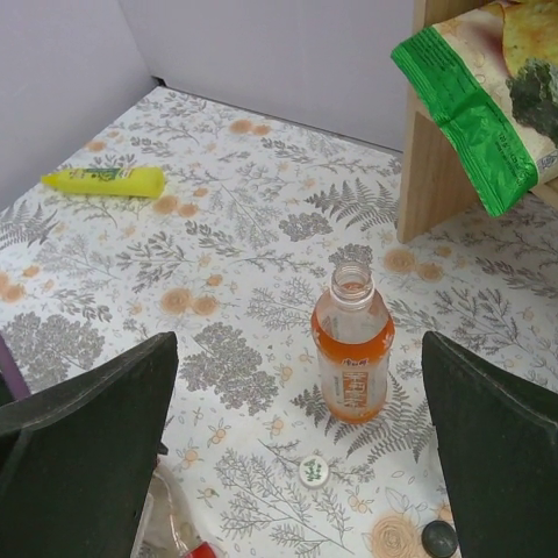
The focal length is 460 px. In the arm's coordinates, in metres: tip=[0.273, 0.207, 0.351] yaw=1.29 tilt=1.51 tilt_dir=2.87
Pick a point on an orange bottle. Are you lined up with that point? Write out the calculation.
Orange bottle: at (352, 320)
Spot straight below the gripper: (347, 523)
Offset right in the picture ≈ 0.017 m
Offset up in the picture ≈ 0.095 m
Picture right, in the arm's axes = (cos(yaw), sin(yaw)) = (cos(1.29), sin(1.29)) = (0.277, 0.961)
Picture up, in the arm's axes = (-sin(yaw), cos(yaw)) = (-0.961, 0.277)
Move = offset right * picture right + offset up * picture up = 0.017 * (0.277, 0.961) + 0.095 * (-0.961, 0.277) = (-0.087, 0.043) m
Goal = tip + move = (0.273, 0.207) + (-0.087, 0.043) = (0.186, 0.250) m
Length of the move = sqrt((-0.087)^2 + 0.043^2) = 0.097 m
Lined up (within 0.02 m)? 0.097 >= 0.02, so no
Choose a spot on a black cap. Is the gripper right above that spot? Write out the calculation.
Black cap: at (437, 535)
Spot straight below the gripper: (347, 523)
Offset right in the picture ≈ 0.079 m
Offset up in the picture ≈ -0.013 m
Picture right, in the arm's axes = (cos(yaw), sin(yaw)) = (cos(1.29), sin(1.29)) = (0.277, 0.961)
Picture up, in the arm's axes = (-sin(yaw), cos(yaw)) = (-0.961, 0.277)
Move = offset right * picture right + offset up * picture up = 0.079 * (0.277, 0.961) + (-0.013) * (-0.961, 0.277) = (0.034, 0.072) m
Goal = tip + move = (0.273, 0.207) + (0.034, 0.072) = (0.307, 0.279) m
Length of the move = sqrt(0.034^2 + 0.072^2) = 0.080 m
Lined up (within 0.02 m)? 0.080 >= 0.02, so no
